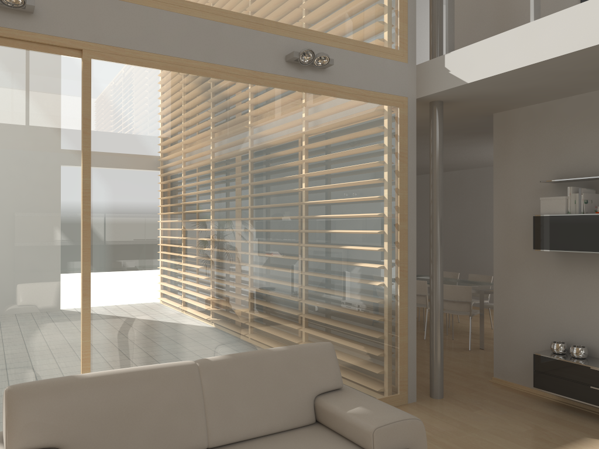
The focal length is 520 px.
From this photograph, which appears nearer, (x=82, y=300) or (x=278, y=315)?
(x=82, y=300)

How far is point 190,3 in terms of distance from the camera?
355 cm

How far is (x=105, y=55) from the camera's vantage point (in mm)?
3260

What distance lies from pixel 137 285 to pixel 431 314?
105 inches

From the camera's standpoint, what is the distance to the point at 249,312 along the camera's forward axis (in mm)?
3775

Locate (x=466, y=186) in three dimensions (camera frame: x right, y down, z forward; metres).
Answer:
(3.32, -0.75, 10.33)

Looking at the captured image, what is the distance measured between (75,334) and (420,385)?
3.31 m

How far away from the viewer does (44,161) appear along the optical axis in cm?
310

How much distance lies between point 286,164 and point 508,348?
2.94 meters

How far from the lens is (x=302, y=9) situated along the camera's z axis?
4020mm

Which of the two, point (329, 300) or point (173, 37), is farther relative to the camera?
point (329, 300)

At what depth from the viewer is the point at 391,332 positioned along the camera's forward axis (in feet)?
14.7

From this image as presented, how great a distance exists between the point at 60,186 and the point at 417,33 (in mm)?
7106

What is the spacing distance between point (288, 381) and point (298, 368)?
0.34 ft

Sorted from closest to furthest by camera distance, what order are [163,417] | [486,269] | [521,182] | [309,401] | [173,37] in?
[163,417], [309,401], [173,37], [521,182], [486,269]

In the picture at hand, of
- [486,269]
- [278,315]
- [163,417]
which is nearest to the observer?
[163,417]

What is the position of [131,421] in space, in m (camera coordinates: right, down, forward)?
(-0.80, 0.93, 2.46)

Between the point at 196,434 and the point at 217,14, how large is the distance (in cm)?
275

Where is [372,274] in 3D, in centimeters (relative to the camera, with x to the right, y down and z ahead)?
(62, 42, 437)

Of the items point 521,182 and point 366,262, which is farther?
point 521,182

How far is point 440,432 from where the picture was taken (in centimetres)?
393

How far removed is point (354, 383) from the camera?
426 cm

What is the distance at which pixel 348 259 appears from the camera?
4.24m
